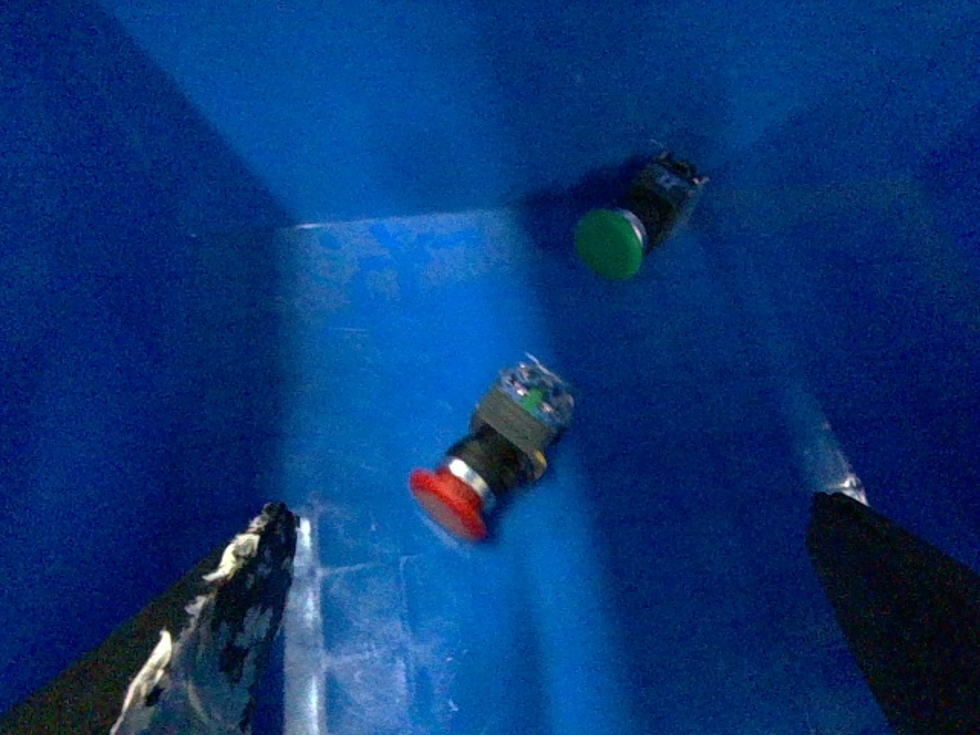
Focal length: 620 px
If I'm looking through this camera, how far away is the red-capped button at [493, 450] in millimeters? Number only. 239
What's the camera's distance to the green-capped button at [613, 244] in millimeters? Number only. 289
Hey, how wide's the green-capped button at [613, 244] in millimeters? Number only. 33
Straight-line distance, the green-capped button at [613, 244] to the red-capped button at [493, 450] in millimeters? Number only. 118
